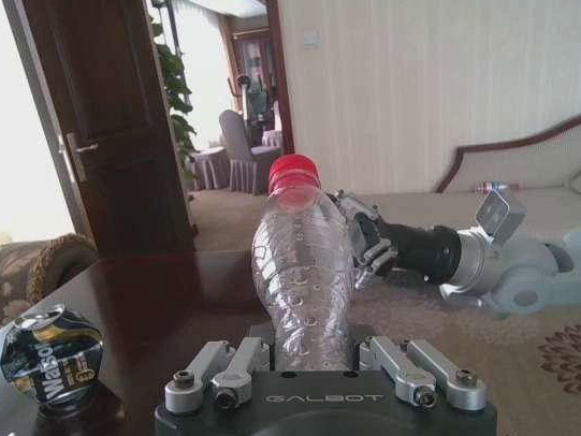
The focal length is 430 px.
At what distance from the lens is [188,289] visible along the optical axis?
71.8 centimetres

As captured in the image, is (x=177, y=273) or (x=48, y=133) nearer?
(x=177, y=273)

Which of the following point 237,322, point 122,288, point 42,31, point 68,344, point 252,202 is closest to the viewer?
point 68,344

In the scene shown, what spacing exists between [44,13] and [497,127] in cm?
237.8

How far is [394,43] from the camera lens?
239.4 centimetres

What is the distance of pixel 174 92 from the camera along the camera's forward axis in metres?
3.648

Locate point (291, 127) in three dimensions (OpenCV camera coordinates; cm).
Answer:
(0.7, -56.2, 266.1)

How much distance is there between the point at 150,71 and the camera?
2.635 metres

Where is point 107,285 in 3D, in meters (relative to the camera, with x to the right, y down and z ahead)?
(-0.338, 0.124, 0.775)

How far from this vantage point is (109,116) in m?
2.306

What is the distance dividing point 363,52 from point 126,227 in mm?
1678

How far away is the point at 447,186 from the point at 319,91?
0.954 meters

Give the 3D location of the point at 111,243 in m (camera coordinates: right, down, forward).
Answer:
(-0.981, 0.139, 2.305)

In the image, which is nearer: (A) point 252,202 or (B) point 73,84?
(B) point 73,84

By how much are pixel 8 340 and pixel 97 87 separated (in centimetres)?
210.9

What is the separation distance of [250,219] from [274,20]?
1.704 metres

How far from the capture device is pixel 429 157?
2541 mm

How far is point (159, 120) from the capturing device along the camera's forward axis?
8.896 feet

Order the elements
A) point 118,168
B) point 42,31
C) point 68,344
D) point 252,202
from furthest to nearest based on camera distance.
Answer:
point 252,202 → point 118,168 → point 42,31 → point 68,344

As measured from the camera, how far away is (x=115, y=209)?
2.335 m

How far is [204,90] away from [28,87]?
3199 mm

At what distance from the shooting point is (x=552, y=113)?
233.2 centimetres

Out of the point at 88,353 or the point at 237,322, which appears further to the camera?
the point at 237,322
